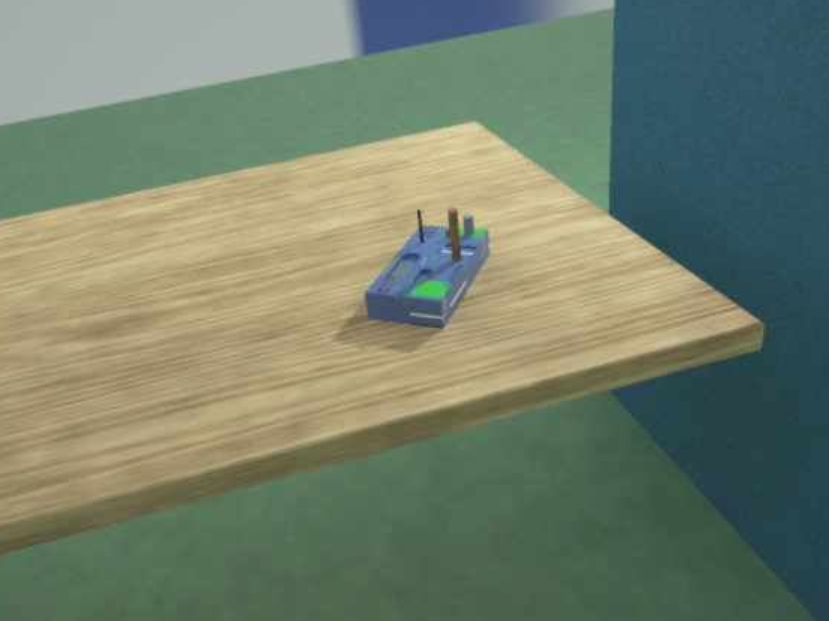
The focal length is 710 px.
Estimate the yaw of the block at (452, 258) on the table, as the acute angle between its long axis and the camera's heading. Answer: 25 deg
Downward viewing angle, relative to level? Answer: 32 deg
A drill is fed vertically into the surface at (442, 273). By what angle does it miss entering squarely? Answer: 0 deg
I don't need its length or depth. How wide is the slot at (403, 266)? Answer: 2 cm
